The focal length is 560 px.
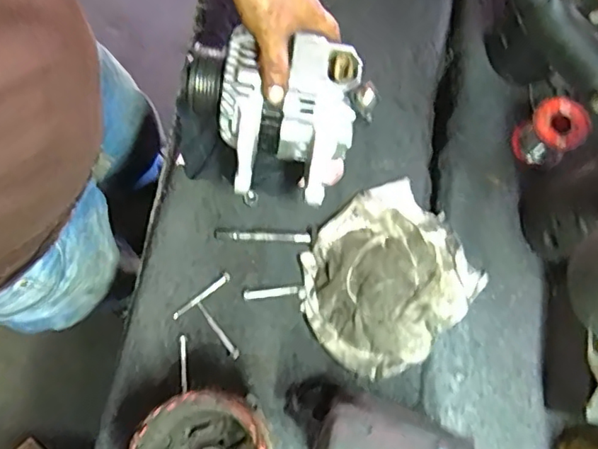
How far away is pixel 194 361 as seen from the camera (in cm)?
52.7

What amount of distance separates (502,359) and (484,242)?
0.114m

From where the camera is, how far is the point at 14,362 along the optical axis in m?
1.218

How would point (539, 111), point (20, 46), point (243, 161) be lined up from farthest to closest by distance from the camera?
1. point (539, 111)
2. point (243, 161)
3. point (20, 46)

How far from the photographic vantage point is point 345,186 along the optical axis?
1.909 feet

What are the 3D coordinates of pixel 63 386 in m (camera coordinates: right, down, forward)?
(-0.522, 0.359, 1.212)

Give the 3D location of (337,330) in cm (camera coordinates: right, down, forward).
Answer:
(3.7, 10.1, 53.6)

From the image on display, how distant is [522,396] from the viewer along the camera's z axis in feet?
1.715

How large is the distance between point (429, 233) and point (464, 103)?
0.153 m

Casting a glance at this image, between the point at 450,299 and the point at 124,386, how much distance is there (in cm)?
32.3

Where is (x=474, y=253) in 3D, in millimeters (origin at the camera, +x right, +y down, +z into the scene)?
(173, 28, 557)

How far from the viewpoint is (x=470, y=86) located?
0.598m

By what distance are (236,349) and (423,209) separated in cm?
23.6

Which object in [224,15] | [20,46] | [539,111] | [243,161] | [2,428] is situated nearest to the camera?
[20,46]

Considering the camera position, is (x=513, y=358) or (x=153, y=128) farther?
(x=153, y=128)

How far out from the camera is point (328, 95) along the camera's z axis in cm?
48.2

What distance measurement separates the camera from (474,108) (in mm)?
596

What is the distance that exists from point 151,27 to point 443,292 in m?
1.095

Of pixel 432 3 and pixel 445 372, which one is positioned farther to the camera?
pixel 432 3

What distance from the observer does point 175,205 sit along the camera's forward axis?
0.563 metres

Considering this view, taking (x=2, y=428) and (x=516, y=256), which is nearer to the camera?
(x=516, y=256)

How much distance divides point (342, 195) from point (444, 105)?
16.8 centimetres

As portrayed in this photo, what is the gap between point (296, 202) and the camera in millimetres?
573
